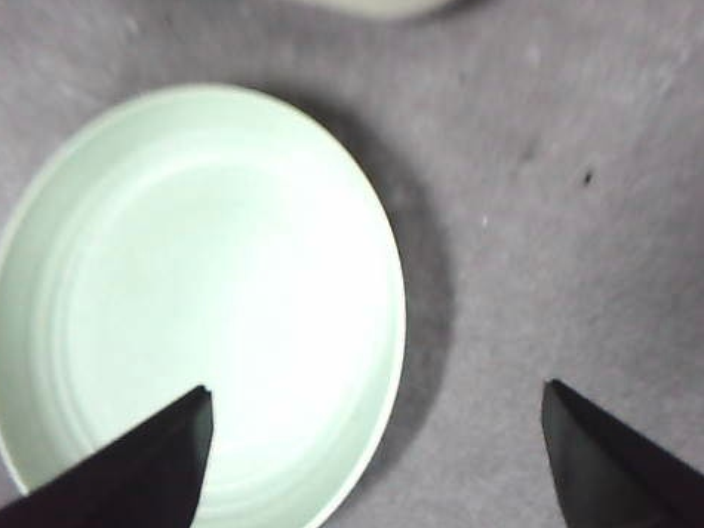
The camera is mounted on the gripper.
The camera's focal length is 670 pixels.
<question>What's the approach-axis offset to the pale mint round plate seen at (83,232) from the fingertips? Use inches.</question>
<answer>About 7.3 inches.</answer>
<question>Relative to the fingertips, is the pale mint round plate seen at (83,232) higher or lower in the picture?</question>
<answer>Higher.</answer>
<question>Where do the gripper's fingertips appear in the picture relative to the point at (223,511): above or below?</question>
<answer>Above.</answer>
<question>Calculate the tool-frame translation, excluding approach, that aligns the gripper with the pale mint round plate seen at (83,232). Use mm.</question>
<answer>Left by 135 millimeters, down by 35 millimeters.</answer>
